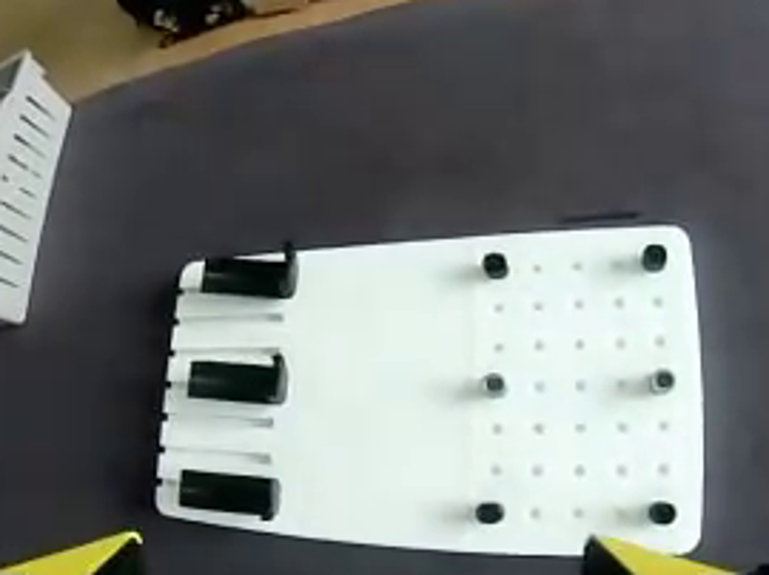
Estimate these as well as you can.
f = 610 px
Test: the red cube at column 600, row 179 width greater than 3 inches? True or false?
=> not in view
